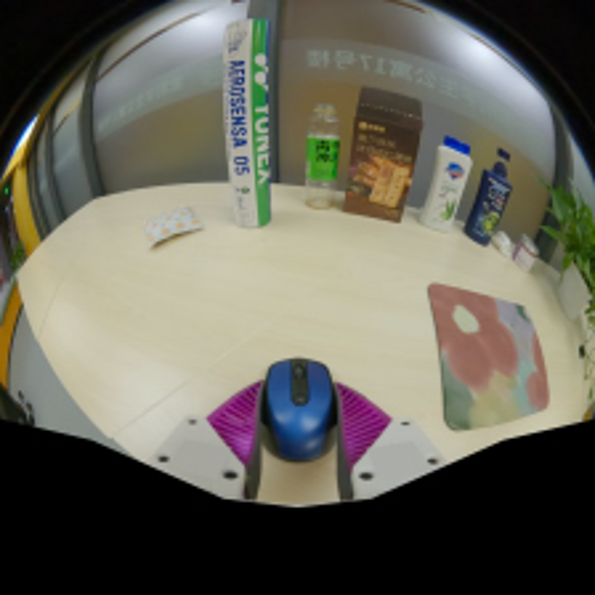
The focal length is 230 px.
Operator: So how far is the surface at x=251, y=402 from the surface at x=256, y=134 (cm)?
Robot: 32.3 centimeters
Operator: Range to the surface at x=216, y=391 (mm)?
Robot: 194 millimeters
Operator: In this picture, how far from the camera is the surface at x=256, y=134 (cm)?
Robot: 26.4 centimeters
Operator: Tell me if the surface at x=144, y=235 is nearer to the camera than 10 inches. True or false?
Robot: False
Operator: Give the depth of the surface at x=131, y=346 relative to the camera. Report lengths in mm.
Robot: 218 millimeters
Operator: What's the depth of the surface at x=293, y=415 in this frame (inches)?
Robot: 4.8 inches
